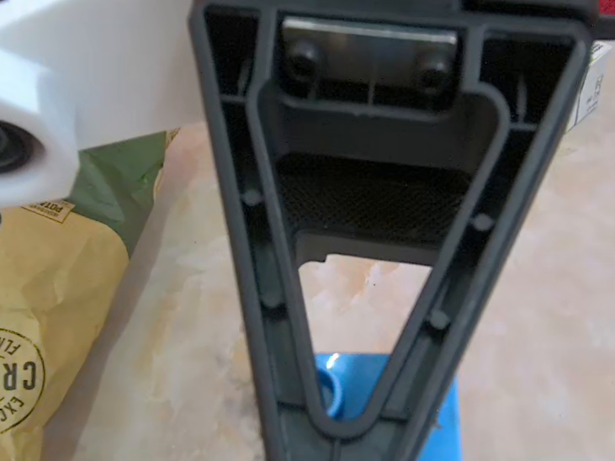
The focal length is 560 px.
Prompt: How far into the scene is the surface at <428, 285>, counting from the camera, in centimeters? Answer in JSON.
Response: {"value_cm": 8.4}

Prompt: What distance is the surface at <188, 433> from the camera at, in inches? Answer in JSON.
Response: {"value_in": 10.8}

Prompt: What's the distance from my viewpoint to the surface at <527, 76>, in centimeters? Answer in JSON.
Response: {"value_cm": 9.2}

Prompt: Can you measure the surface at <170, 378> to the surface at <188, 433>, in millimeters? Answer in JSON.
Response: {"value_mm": 33}

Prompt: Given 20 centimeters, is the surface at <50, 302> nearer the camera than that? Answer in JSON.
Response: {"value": false}

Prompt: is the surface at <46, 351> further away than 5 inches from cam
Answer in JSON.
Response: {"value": true}

